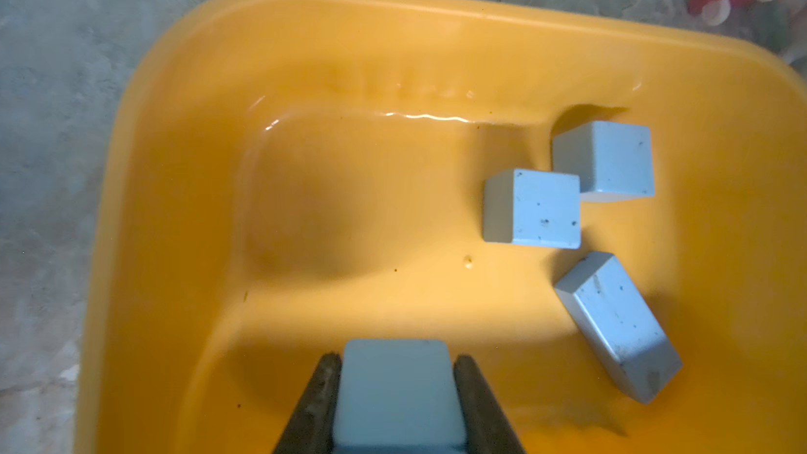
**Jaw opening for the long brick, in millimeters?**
31

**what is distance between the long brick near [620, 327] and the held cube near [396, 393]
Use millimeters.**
125

